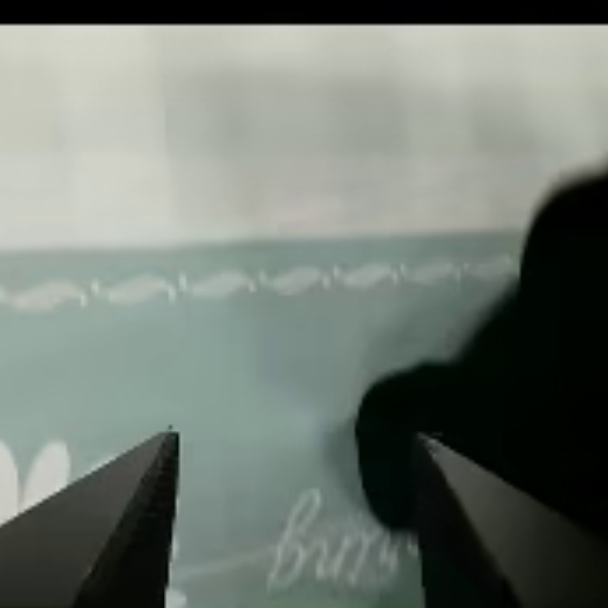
Camera distance of the point at (x=26, y=349) in m? Digits only.
0.310
Depth of the point at (x=184, y=258) from the viewer in m? Digits only.
0.342
Find the distance between the point at (x=261, y=476) and the point at (x=184, y=258). [m] Digits only.
0.093
